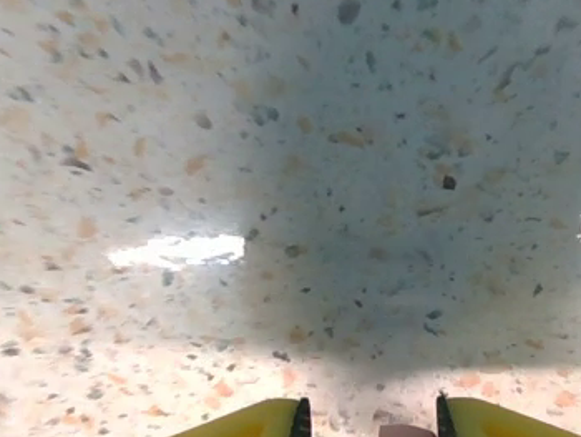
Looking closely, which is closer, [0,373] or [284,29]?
[284,29]

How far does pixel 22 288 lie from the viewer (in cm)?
11.1

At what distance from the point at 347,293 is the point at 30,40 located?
0.188 feet

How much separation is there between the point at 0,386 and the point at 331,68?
0.273 ft

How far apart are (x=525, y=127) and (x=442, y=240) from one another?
20 mm

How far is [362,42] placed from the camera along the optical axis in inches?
3.26

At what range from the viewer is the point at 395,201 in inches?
3.62

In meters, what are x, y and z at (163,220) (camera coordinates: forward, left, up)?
(0.100, 0.019, 0.000)

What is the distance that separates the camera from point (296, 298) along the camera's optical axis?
4.02 inches

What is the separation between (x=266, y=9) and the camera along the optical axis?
0.08 meters

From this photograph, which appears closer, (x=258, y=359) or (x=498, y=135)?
(x=498, y=135)

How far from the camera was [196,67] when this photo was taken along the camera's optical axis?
0.291ft

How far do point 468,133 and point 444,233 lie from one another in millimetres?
15

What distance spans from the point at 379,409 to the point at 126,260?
0.05 meters

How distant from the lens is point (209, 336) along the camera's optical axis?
0.11 m

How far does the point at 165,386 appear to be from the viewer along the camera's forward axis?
115 mm

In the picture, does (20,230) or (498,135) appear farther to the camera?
(20,230)

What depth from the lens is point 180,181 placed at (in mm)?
97

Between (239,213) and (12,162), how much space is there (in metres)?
0.04

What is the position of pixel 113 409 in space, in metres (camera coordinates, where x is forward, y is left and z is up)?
(0.119, 0.031, -0.033)

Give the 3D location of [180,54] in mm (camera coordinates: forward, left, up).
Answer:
(88, 15, 22)
